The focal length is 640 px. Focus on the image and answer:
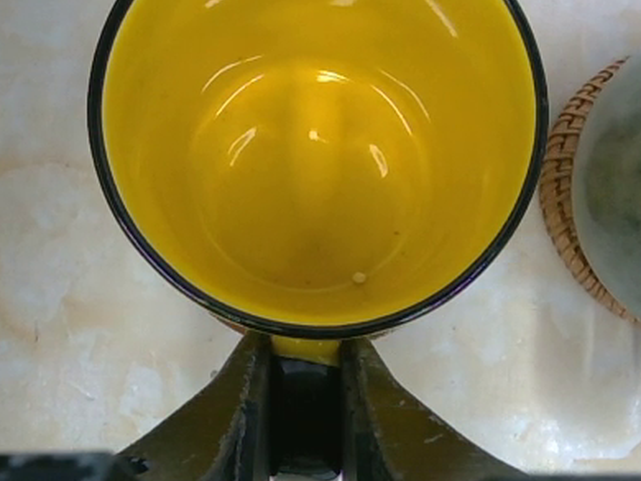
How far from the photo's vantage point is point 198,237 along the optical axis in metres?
0.166

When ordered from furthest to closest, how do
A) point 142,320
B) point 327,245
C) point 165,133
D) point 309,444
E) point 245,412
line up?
point 142,320 → point 327,245 → point 165,133 → point 309,444 → point 245,412

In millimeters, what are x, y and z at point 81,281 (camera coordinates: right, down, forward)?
(-80, 14, 212)

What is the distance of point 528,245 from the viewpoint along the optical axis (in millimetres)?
218

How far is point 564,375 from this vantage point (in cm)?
21.2

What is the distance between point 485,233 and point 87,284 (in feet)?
0.455

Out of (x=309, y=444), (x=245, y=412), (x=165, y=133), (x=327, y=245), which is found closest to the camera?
(x=245, y=412)

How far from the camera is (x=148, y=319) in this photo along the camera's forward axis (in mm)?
211

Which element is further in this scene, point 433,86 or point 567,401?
point 567,401

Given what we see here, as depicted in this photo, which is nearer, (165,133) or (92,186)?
(165,133)

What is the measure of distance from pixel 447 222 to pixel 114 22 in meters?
0.086

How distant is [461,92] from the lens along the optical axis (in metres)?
0.152

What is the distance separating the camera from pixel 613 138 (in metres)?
0.165

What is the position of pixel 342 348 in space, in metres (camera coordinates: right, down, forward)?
(0.004, 0.022, 0.128)

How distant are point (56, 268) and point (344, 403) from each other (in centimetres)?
14.0

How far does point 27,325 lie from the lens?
209 mm

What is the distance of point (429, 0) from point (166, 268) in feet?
0.269

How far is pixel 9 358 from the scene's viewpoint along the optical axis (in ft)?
0.682

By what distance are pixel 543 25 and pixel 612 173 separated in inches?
3.41

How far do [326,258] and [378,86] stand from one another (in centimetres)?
4.9

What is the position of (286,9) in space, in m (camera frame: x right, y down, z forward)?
(-0.008, -0.056, 0.157)

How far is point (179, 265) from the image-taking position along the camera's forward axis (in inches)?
4.96

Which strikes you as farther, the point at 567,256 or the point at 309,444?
the point at 567,256
